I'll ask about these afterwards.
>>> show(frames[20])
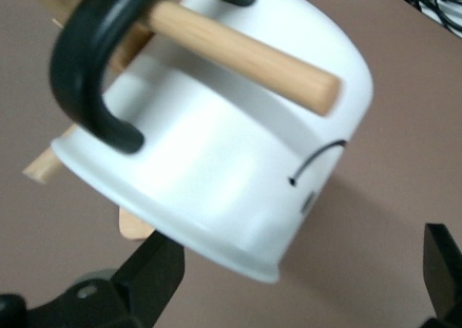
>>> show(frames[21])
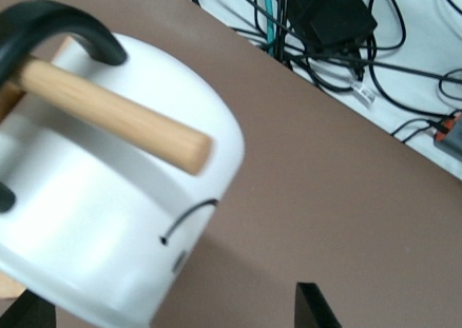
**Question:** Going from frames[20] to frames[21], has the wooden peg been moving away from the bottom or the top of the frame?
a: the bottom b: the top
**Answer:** b

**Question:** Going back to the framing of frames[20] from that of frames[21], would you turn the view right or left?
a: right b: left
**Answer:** b

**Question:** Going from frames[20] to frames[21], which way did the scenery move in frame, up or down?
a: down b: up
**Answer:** a

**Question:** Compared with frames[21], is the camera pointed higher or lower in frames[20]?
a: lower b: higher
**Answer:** a

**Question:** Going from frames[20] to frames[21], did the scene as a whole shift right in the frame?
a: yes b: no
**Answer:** b

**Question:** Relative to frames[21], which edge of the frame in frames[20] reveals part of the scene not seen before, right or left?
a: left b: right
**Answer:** a

